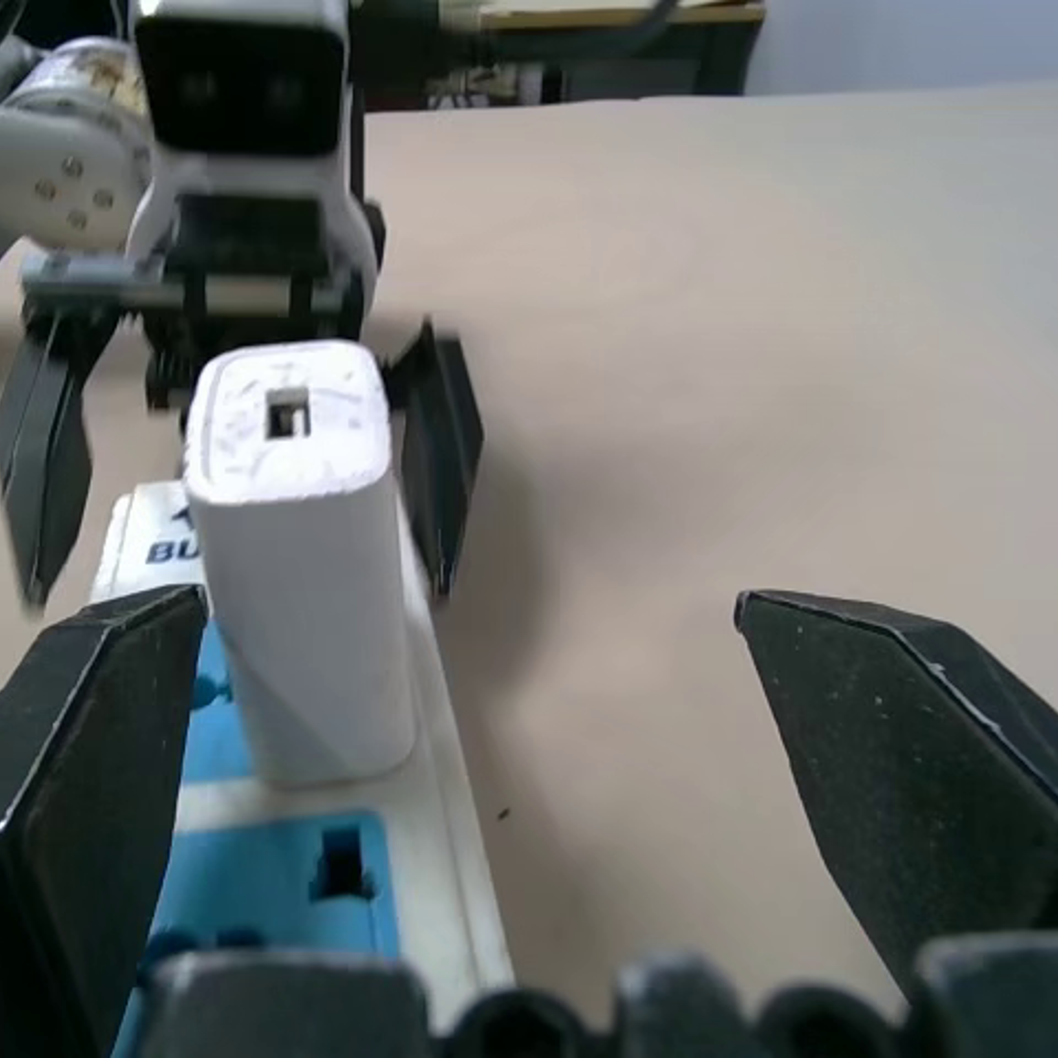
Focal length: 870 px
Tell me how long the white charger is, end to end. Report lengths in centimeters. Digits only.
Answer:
5.7
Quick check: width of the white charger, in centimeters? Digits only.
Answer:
2.3
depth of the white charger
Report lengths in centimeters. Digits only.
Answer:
9.7
